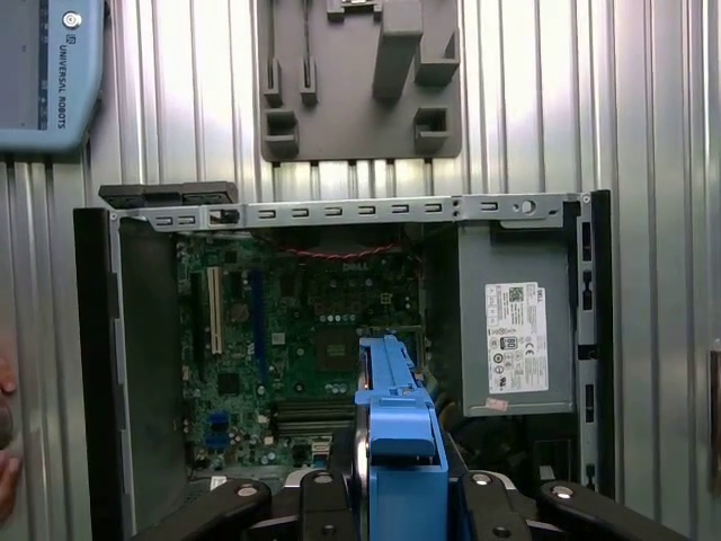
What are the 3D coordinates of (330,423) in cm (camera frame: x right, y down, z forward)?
(-3.0, 14.8, 45.0)

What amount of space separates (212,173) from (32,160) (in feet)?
0.619

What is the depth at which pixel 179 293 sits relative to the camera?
449mm

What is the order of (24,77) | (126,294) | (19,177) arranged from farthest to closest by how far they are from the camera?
1. (19,177)
2. (24,77)
3. (126,294)

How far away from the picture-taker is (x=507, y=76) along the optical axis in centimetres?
46.8

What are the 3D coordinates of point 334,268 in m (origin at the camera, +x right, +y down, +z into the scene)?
(-0.027, -0.008, 0.449)

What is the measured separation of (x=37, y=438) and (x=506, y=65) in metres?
0.637

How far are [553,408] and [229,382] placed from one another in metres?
0.302

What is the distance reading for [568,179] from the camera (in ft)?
1.545

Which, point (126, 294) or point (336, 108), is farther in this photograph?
point (336, 108)

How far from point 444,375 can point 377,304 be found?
0.350ft

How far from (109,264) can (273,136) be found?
195 millimetres

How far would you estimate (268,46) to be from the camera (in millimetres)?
448

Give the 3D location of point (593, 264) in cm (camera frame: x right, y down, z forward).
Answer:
(15.9, -0.8, 30.2)

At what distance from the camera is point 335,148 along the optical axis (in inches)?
18.10

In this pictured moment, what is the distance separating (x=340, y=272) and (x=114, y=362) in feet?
0.719

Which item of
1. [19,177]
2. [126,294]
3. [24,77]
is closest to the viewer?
[126,294]

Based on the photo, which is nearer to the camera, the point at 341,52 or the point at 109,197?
the point at 109,197

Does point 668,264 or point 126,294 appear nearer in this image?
point 126,294

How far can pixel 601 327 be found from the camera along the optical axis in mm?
302

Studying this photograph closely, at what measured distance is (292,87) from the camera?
1.489 feet

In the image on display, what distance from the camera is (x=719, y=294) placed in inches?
18.76

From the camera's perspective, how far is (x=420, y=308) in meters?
0.453
